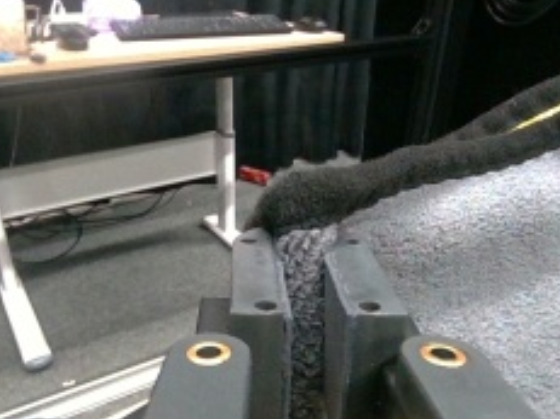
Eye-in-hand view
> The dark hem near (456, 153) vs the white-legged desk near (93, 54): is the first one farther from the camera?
no
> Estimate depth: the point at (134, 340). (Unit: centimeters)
136 centimeters
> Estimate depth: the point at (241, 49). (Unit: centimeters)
114 centimeters
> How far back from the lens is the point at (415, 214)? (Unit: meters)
0.14 meters
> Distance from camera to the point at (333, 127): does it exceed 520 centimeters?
no
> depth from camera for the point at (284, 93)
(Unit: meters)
2.24 meters
